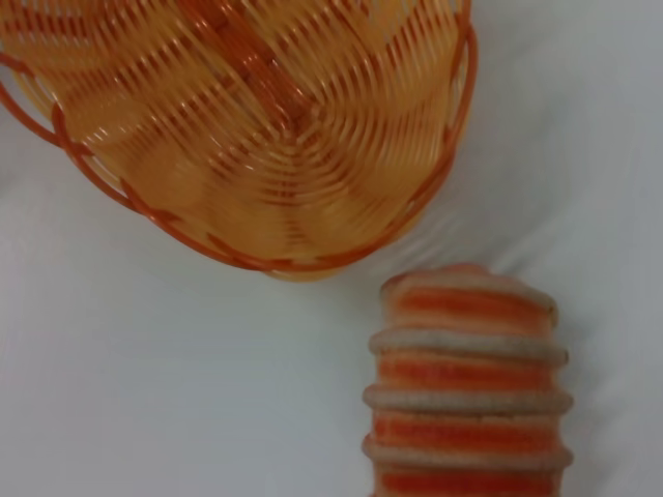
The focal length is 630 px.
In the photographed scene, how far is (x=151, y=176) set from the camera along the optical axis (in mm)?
190

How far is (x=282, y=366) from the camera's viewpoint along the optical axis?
0.210 m

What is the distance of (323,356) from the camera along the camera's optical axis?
0.688 feet

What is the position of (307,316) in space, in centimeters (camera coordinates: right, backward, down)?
(-1.0, -21.2, 2.2)

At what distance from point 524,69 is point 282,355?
130 mm

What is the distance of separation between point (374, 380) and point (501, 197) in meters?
0.076

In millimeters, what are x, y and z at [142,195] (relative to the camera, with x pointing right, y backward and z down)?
(-56, -181, -16)

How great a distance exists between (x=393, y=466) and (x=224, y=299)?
3.19 inches

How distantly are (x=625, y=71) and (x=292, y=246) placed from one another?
0.435ft

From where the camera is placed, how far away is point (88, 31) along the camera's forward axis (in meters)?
0.214

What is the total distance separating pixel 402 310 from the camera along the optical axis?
18.7 centimetres

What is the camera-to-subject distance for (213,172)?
20.7 cm

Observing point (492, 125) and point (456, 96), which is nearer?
point (456, 96)

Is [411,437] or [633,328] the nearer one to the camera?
[411,437]

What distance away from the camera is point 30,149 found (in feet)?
0.747

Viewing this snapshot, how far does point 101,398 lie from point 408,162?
0.421ft

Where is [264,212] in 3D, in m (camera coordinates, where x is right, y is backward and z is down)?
(-0.023, -0.200, -0.012)

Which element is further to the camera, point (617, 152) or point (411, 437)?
point (617, 152)

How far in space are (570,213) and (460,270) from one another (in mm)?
50

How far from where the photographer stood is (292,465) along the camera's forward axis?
0.205 meters

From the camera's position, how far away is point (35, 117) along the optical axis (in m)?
0.184
